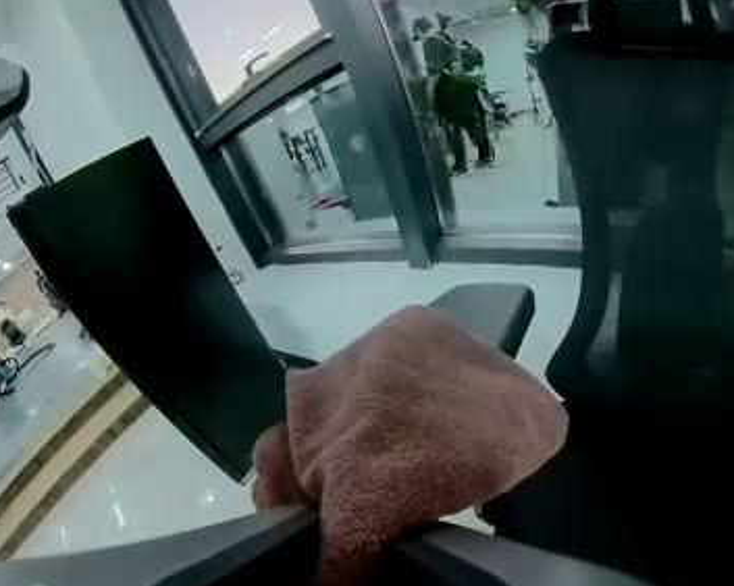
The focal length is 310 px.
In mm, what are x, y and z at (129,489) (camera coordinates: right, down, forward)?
(-1136, 895, 1069)

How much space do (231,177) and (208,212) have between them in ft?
0.702

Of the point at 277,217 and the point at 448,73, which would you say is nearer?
the point at 448,73

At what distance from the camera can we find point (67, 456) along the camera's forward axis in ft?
4.177

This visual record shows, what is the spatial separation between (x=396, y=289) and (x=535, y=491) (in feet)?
2.304

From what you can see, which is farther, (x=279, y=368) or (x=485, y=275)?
(x=279, y=368)

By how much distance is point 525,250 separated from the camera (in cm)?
80.5

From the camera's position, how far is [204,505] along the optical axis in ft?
3.014

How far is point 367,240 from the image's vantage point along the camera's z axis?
121.7 centimetres

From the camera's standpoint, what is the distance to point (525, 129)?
28.17 inches

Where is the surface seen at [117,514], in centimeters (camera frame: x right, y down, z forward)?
(-115.5, 97.2, 96.0)

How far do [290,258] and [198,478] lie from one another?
1.067 metres

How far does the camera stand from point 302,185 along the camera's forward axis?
4.542 ft

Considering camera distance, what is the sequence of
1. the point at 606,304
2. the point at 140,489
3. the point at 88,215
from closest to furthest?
the point at 606,304
the point at 88,215
the point at 140,489

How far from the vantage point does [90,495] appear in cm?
109.0

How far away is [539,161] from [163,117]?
145.3cm

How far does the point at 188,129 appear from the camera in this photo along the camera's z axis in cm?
125.8
